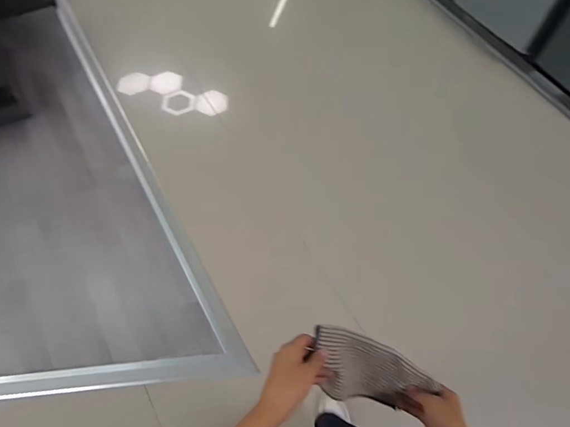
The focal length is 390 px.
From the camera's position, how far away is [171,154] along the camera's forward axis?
6.558 ft

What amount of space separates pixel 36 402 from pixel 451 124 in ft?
6.139

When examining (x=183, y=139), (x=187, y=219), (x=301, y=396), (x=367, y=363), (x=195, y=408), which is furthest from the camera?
(x=183, y=139)

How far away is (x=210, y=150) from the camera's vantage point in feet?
6.779

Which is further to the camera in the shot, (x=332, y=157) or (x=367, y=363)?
(x=332, y=157)

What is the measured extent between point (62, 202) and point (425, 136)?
1.607 meters

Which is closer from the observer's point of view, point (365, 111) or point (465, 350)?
point (465, 350)

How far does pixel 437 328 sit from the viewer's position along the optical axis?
1.609 meters

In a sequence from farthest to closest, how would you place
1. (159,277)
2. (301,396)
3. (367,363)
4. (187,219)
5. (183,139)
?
1. (183,139)
2. (187,219)
3. (159,277)
4. (367,363)
5. (301,396)

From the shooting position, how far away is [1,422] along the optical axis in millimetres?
1152

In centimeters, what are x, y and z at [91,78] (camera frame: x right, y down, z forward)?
(-108.6, -75.7, 227.9)

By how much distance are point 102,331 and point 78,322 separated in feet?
0.343

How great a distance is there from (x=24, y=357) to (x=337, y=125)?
1657 mm

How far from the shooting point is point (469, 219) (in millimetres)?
1617

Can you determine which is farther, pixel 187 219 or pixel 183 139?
pixel 183 139

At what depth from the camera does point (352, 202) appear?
1865 mm

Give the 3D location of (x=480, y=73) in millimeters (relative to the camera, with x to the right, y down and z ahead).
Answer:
(882, -628, 1806)

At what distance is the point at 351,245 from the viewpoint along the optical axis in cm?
179.6

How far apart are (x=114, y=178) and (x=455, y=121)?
5.005ft

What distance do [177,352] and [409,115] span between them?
1430 millimetres

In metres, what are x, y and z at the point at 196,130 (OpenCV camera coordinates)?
(-0.473, -0.444, 2.150)

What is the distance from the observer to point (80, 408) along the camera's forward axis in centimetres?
130.4

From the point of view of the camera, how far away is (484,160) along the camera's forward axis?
1596 millimetres
